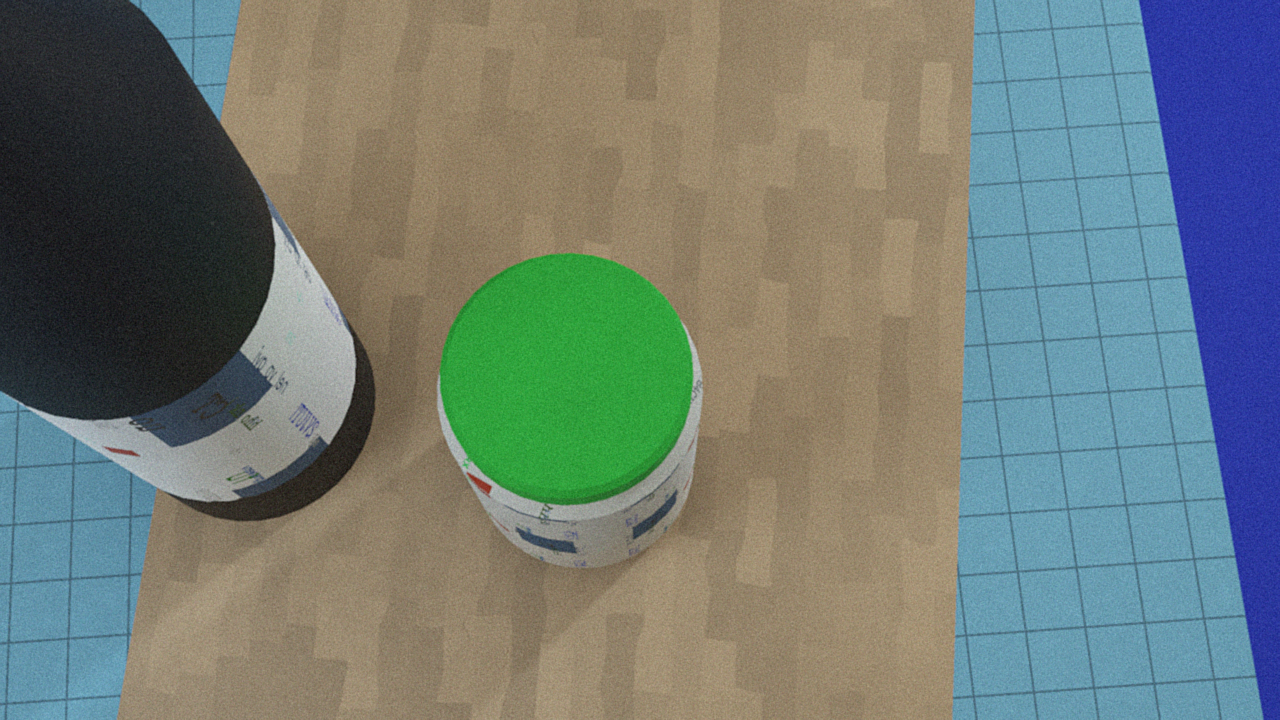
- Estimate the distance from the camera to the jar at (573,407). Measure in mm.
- around 432 mm
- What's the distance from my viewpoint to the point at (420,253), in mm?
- around 576 mm
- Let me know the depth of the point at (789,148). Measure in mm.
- around 587 mm
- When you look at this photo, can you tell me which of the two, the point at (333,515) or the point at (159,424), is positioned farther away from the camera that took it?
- the point at (333,515)
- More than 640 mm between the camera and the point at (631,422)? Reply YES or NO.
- NO
